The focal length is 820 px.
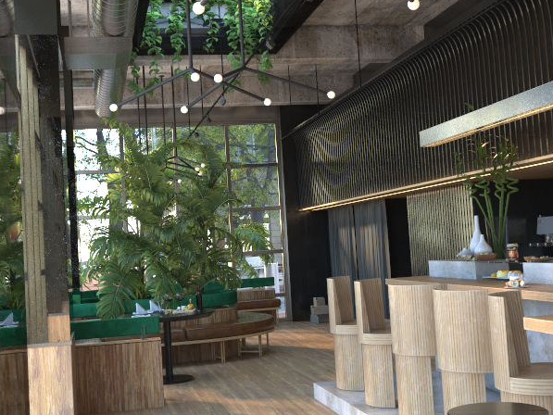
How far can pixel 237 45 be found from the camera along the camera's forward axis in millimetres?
10780

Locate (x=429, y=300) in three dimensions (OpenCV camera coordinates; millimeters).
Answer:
(1036, 629, 5585)

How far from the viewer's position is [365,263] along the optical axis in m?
13.2

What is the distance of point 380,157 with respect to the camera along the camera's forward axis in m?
10.9

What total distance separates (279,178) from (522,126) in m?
8.46

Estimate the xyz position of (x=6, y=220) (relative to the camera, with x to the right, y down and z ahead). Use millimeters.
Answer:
(-762, 37, 2325)

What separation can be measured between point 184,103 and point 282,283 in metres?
3.84

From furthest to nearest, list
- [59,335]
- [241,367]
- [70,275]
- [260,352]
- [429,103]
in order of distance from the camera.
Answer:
[260,352] > [241,367] > [429,103] > [70,275] > [59,335]

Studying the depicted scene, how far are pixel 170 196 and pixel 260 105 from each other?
175 inches

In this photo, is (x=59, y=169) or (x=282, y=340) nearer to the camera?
(x=59, y=169)

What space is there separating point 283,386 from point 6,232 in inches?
251

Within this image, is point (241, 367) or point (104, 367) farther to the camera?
point (241, 367)

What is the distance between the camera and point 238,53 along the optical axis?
34.6 feet

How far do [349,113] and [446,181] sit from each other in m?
3.36

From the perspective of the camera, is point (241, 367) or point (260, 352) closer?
point (241, 367)

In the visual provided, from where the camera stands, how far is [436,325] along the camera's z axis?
5036 millimetres

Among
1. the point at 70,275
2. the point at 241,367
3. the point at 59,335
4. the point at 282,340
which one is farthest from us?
the point at 282,340

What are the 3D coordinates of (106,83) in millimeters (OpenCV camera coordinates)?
(-2064, -1505, 9967)

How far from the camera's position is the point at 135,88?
10297mm

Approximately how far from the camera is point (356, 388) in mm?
7127

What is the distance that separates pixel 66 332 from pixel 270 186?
29.9 ft

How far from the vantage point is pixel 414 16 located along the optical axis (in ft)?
36.8

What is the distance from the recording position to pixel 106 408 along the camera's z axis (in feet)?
25.0
